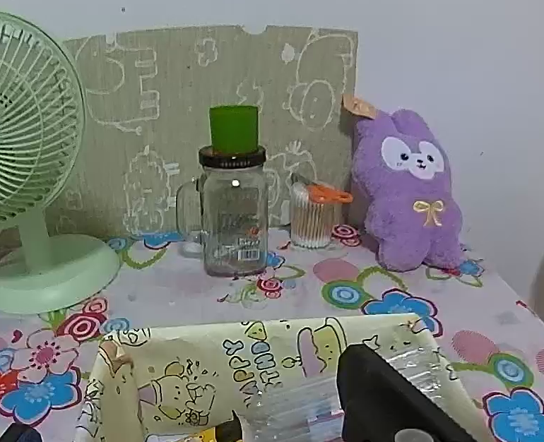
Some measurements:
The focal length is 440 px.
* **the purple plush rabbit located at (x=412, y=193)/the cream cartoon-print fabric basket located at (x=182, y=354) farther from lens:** The purple plush rabbit
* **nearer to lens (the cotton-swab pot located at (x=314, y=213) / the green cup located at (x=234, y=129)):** The green cup
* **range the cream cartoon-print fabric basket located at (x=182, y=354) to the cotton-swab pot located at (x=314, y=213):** 33 centimeters
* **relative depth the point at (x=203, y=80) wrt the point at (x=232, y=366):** 29 centimeters
